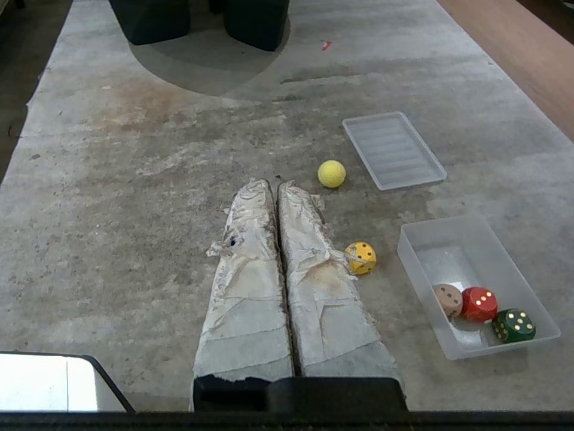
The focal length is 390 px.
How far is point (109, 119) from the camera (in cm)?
116.5
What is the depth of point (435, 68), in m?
1.26
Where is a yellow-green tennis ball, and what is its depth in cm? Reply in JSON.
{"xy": [330, 169], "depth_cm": 91.9}
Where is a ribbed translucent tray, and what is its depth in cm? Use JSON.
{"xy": [399, 160], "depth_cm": 100.0}
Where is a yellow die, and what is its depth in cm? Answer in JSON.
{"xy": [360, 250], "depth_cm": 78.1}
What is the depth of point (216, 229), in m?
0.89
